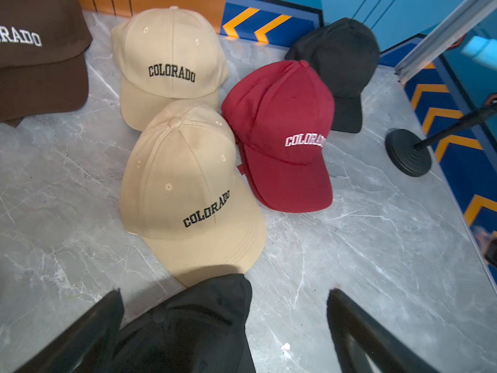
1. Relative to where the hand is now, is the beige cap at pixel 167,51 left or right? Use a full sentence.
Compared with the jaws, the beige cap at pixel 167,51 is off to the left.
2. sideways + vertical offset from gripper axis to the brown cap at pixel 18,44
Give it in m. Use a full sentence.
The in-plane displacement from the gripper axis to the brown cap at pixel 18,44 amounts to 0.295 m left and 0.118 m up.
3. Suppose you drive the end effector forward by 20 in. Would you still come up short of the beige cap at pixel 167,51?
no
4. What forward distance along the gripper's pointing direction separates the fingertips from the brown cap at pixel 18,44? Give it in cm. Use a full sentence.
Projected onto the approach axis, the distance from the fingertips to the brown cap at pixel 18,44 comes to 28.5 cm.
